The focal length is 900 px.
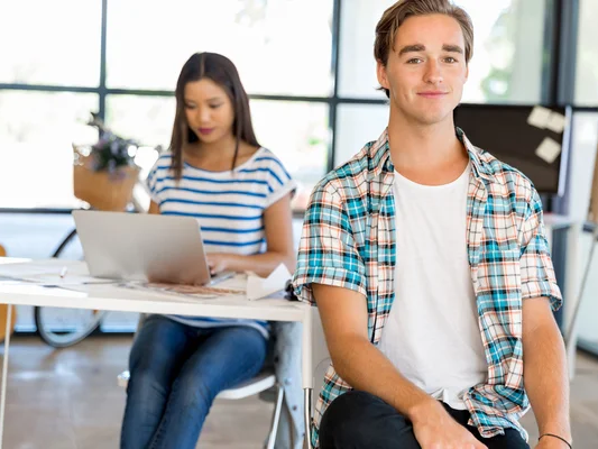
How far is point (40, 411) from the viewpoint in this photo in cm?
356

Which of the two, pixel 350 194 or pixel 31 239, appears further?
pixel 31 239

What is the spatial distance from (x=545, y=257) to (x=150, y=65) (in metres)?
3.45

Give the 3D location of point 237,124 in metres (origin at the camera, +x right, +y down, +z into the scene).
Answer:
(-0.18, -0.29, 2.61)

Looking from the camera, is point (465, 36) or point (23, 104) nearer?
point (465, 36)

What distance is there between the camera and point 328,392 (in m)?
1.78

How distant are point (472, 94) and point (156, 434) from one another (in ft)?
11.5

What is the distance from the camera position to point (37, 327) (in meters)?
4.58

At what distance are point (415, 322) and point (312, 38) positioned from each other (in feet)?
11.2

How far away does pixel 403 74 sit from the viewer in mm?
1791

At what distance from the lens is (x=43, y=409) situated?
3.59 meters

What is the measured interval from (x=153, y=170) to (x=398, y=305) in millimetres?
1182

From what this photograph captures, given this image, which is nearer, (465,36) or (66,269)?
(465,36)

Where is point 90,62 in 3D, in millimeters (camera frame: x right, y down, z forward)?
(-1107, -860, 4804)

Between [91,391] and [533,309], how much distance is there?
101 inches

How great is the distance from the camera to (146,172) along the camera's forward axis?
471 centimetres

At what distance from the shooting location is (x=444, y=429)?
1.48 metres

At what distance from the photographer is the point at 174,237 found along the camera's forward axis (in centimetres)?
207

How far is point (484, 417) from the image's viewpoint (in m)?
1.63

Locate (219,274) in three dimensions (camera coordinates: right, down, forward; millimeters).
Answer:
(-210, 132, 2381)

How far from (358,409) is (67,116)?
3.65 m

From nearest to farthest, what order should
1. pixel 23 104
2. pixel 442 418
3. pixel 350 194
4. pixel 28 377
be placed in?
pixel 442 418 → pixel 350 194 → pixel 28 377 → pixel 23 104

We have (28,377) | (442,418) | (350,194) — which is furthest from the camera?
(28,377)
